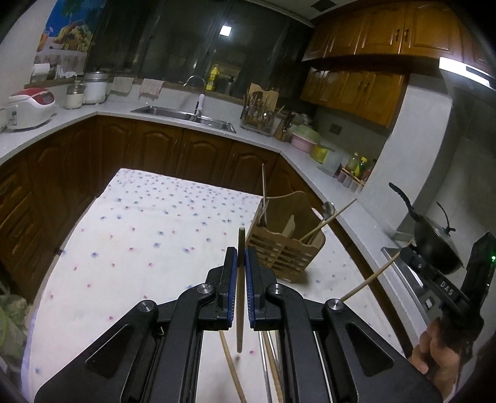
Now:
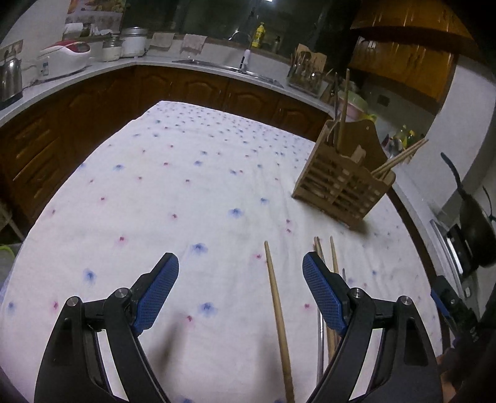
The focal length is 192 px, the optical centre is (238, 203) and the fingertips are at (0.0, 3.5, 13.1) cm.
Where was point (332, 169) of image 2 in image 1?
[266, 244]
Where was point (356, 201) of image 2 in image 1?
[292, 263]
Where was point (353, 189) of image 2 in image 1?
[287, 255]
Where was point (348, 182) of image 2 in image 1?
[282, 251]
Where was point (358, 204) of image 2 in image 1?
[294, 265]
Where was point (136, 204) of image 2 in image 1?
[114, 289]
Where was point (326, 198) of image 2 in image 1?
[265, 264]
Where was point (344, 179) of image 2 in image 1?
[278, 249]
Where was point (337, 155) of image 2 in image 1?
[269, 233]
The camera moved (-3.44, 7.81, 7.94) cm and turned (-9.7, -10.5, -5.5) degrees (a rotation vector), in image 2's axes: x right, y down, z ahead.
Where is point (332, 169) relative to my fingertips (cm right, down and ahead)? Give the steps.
Same point in image 1: (266, 244)
Lens distortion: too large to triangulate
Depth by eye ≈ 27.5 cm
Right of the camera ≈ 14.8 cm
Down from the camera ≈ -5.4 cm
Offset = (right, down, depth) - fingertips = (14.8, -5.4, 27.5) - (0.0, 3.5, 13.1) = (14.8, -8.9, 14.4) cm
Is that point where the fingertips would close? no
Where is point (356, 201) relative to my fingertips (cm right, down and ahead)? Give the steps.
Same point in image 1: (292, 263)
Lens distortion: too large to triangulate
Depth by eye ≈ 28.6 cm
Right of the camera ≈ 20.4 cm
Down from the camera ≈ -0.4 cm
Offset = (right, down, depth) - fingertips = (20.4, -0.4, 28.6) - (0.0, 3.5, 13.1) = (20.4, -3.9, 15.5) cm
Is that point where the fingertips would close? no
